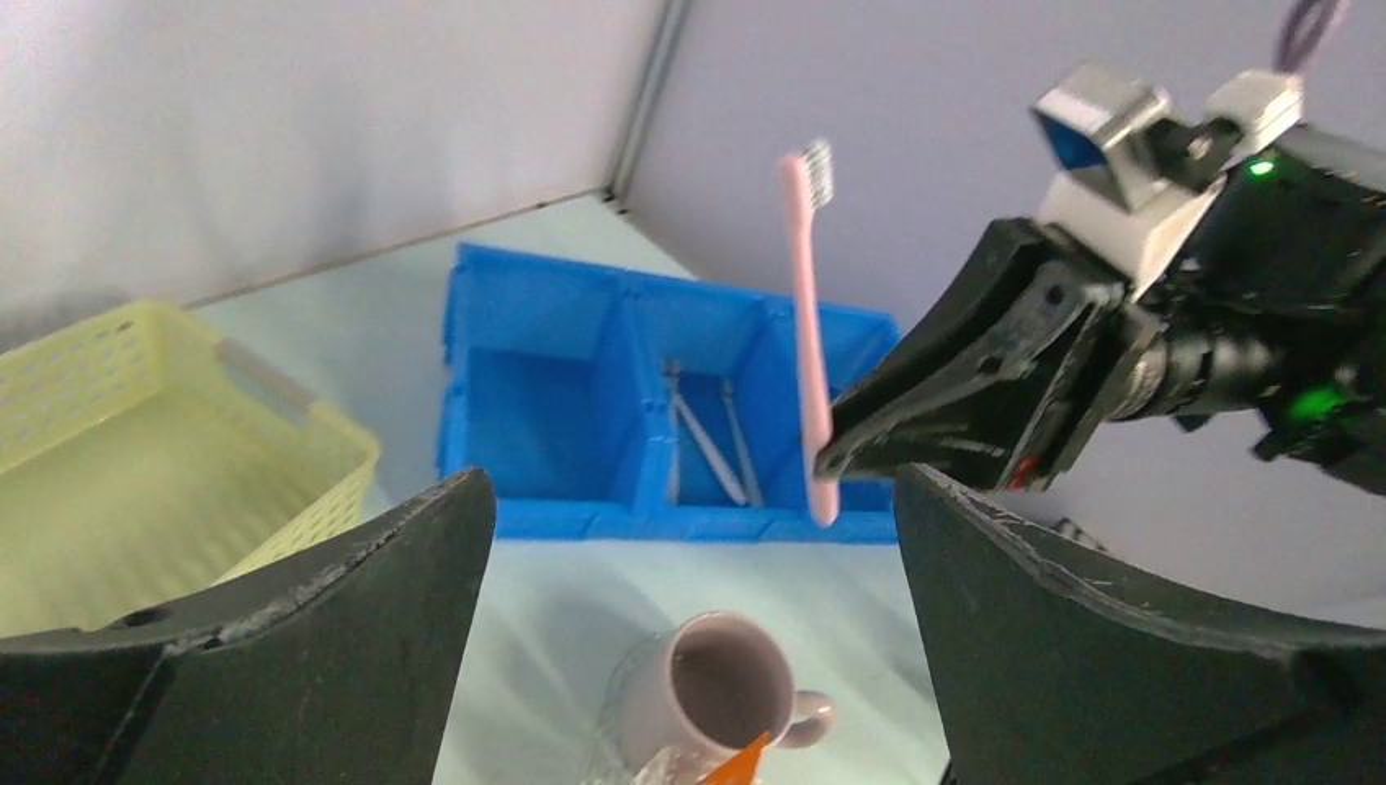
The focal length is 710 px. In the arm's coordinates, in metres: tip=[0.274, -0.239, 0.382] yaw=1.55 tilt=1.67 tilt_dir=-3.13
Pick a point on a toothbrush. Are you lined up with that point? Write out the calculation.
Toothbrush: at (806, 167)
Spot straight below the gripper: below the image
Gap right in the image ≈ 0.027 m
Gap up in the image ≈ 0.109 m
Image right, in the arm's axes = (cos(yaw), sin(yaw)) = (cos(1.55), sin(1.55)) = (0.021, 1.000)
Image up, in the arm's axes = (-sin(yaw), cos(yaw)) = (-1.000, 0.021)
Move = gap right × image right + gap up × image up = 0.027 × (0.021, 1.000) + 0.109 × (-1.000, 0.021) = (-0.108, 0.029) m
Goal = tip + move = (0.274, -0.239) + (-0.108, 0.029) = (0.166, -0.210) m
Length of the move = √((-0.108)² + 0.029²) = 0.112 m
Lined up (within 0.02 m)? 0.112 ≥ 0.02, so no
